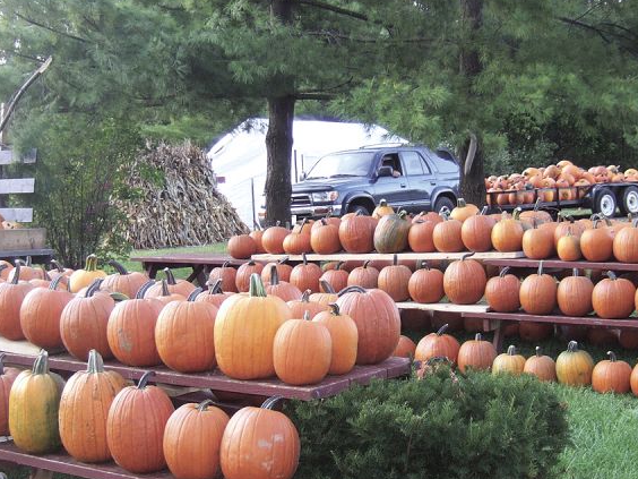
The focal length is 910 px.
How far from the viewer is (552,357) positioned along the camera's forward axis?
300 inches

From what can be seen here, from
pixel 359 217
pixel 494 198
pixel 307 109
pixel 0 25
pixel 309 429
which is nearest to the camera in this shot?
pixel 309 429

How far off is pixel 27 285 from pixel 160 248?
17.4 metres

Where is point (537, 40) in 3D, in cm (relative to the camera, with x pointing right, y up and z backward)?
(205, 186, -872)

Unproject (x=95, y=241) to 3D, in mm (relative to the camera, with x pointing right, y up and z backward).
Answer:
(-2737, -31, -11162)

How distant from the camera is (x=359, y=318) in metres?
4.02

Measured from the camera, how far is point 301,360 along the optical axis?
11.9ft

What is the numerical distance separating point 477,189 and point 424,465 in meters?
7.34

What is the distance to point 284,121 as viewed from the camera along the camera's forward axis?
1150 centimetres

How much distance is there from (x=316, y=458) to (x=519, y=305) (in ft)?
13.0

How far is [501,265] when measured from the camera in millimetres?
7463

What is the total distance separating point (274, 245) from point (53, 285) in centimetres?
430

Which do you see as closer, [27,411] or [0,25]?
[27,411]

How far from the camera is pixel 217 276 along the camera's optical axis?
14.6 feet

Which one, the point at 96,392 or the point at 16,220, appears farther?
the point at 16,220

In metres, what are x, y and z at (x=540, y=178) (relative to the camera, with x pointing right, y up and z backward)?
(4.67, 1.28, -19.45)

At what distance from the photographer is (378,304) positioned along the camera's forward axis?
4.05 m

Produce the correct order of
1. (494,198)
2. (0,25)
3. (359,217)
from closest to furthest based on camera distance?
(359,217)
(0,25)
(494,198)

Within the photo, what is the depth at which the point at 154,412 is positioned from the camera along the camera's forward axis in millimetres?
3689

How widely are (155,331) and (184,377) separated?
0.26m

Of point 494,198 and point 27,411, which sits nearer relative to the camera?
point 27,411

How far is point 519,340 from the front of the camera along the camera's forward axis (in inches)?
324

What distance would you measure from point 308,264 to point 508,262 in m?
1.89
